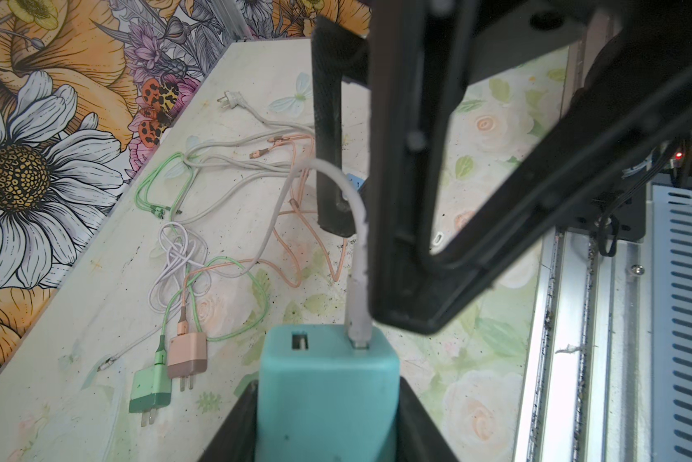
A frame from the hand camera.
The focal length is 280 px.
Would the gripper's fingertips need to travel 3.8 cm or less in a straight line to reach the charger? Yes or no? yes
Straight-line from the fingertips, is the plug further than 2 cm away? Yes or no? yes
